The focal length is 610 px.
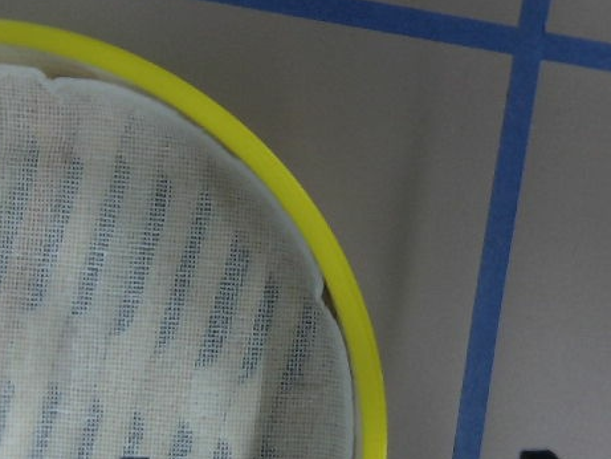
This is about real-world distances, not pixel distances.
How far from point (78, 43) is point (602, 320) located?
19.8 centimetres

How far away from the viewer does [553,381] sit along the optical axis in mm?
222

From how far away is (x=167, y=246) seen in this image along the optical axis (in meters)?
0.197

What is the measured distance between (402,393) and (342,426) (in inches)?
1.40

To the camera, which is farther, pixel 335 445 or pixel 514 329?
pixel 514 329

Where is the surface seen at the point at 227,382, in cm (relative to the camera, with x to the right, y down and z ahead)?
(-2.5, 5.0, 19.7)

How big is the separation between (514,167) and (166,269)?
0.415 ft

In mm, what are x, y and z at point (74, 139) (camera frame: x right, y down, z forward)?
(-72, -28, 191)

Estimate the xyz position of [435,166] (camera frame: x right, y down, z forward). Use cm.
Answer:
(4.6, -2.2, 21.8)

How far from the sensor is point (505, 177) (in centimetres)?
22.0

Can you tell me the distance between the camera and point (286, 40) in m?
0.214

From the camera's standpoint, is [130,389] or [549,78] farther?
[549,78]

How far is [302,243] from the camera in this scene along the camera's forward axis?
19.3 centimetres

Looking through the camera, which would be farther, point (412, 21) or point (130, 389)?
point (412, 21)

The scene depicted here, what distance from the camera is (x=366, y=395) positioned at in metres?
0.175

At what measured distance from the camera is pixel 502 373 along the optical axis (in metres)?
0.221

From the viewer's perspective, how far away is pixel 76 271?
0.633 ft

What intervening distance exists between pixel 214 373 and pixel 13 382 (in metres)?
0.062

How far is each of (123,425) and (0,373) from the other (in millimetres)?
41

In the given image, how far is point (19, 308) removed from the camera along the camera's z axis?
0.190 meters

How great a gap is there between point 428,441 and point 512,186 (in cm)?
9.6
